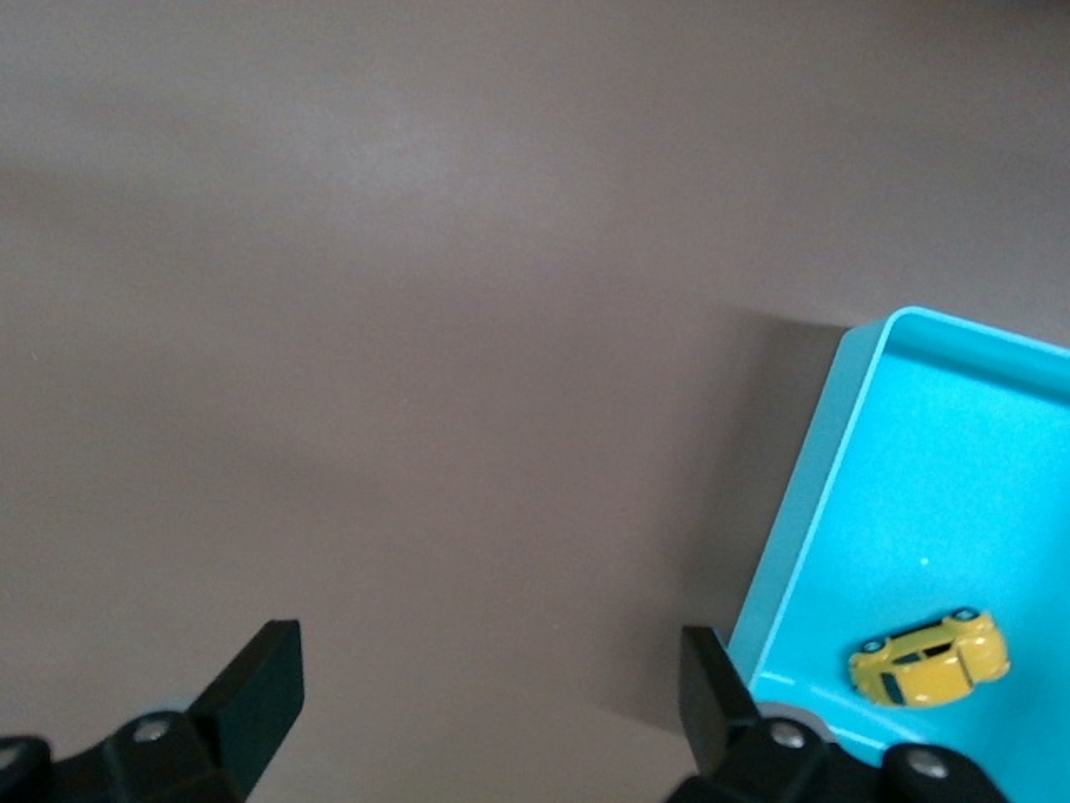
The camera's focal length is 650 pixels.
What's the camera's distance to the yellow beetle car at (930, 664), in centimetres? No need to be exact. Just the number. 45
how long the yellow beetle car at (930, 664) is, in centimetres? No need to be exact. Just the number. 10
